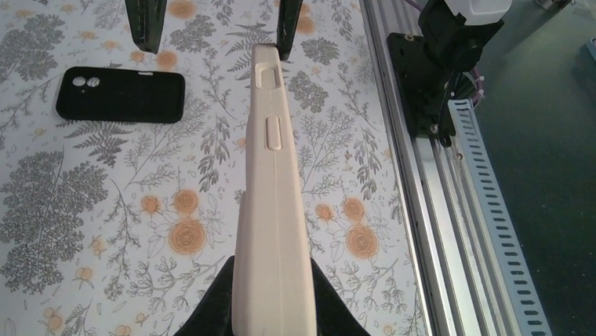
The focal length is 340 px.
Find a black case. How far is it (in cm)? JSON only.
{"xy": [135, 96], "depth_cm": 43.6}
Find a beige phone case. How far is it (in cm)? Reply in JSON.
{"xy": [274, 312], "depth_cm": 5.8}
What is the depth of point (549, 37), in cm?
65.4
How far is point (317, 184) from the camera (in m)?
0.429
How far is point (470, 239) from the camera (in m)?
0.424
